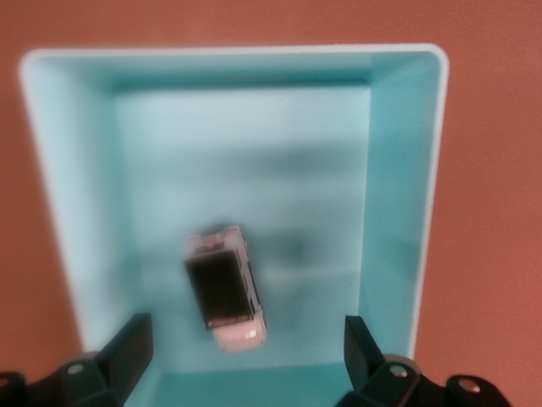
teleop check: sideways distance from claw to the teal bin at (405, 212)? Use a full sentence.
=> Seen from the wrist camera, the teal bin at (405, 212) is offset from the fingertips by 4.3in right.
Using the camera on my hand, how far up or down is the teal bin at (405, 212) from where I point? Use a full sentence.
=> Seen from the wrist camera, the teal bin at (405, 212) sits off the gripper axis vertically, at 1.8in up.
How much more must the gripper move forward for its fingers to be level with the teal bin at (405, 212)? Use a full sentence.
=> The forward distance from the fingertips along the approach axis to the teal bin at (405, 212) is 3.2in.
